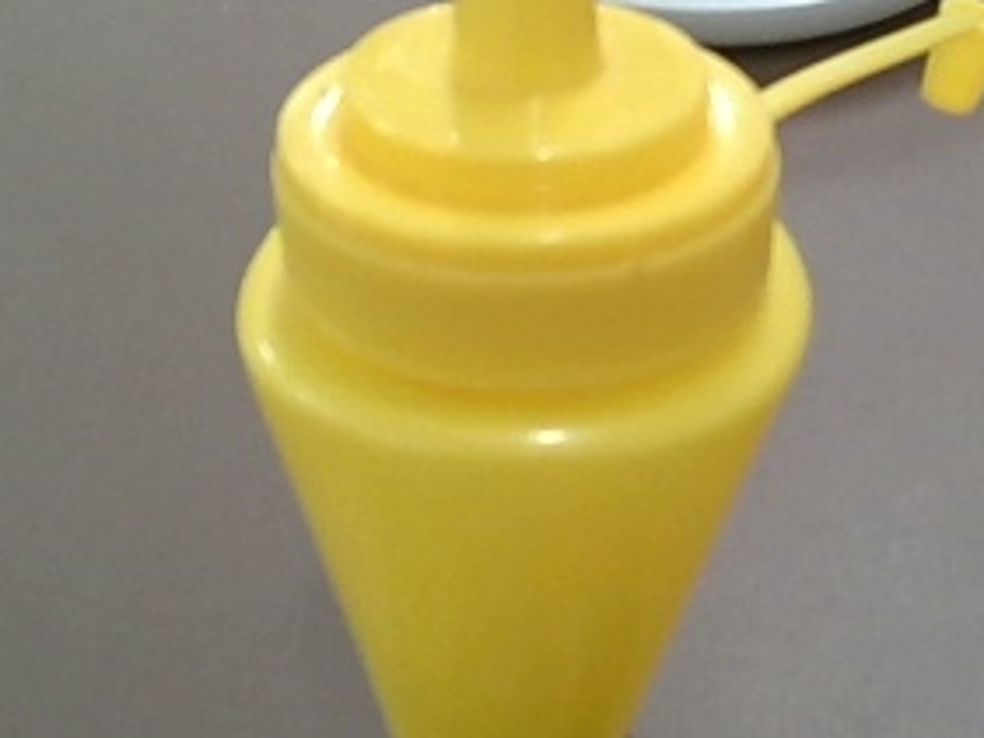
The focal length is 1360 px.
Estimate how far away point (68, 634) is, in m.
0.28
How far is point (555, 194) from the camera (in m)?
0.09
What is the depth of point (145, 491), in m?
0.31
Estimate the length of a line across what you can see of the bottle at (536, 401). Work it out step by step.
Physical size ≈ 3.9 cm
Edges: (245, 273), (736, 489)
Apparent size = √((736 − 245)² + (489 − 273)²) = 536 px
